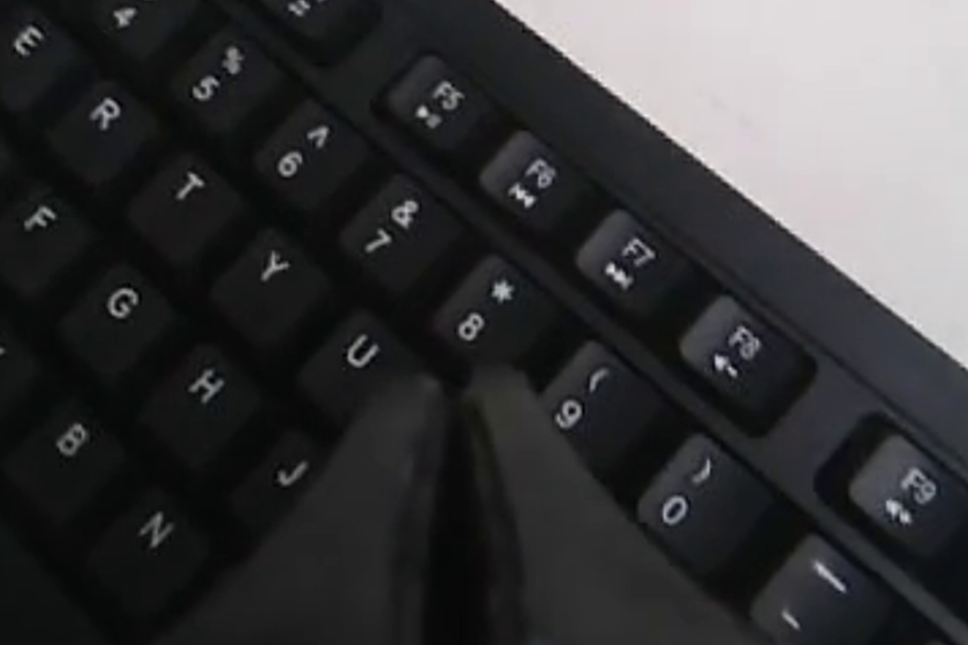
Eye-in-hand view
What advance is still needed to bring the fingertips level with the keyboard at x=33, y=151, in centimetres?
Something like 10.0 centimetres.
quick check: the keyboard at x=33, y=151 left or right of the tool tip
For the keyboard at x=33, y=151, it's left.
